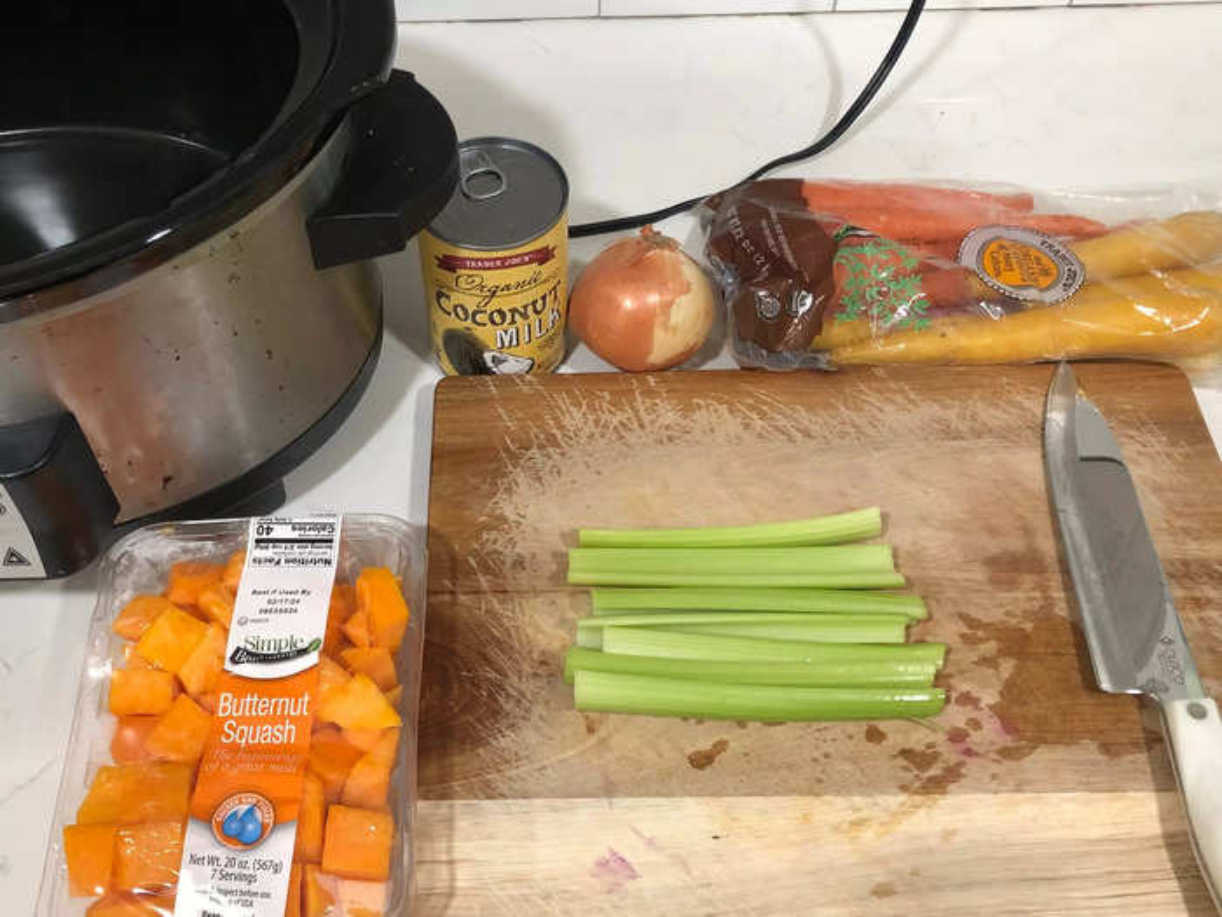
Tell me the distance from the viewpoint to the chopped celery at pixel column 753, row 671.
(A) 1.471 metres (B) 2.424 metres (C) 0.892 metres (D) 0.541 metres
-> C
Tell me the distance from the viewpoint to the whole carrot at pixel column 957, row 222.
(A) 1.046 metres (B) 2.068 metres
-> A
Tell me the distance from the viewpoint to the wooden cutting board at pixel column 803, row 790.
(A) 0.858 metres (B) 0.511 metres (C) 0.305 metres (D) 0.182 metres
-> A
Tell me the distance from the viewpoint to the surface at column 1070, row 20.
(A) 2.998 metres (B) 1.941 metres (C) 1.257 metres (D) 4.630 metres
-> C
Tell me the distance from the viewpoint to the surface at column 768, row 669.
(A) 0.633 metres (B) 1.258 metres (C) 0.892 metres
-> C
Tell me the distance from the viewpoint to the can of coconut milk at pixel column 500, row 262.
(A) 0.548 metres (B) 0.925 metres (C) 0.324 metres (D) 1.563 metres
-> B
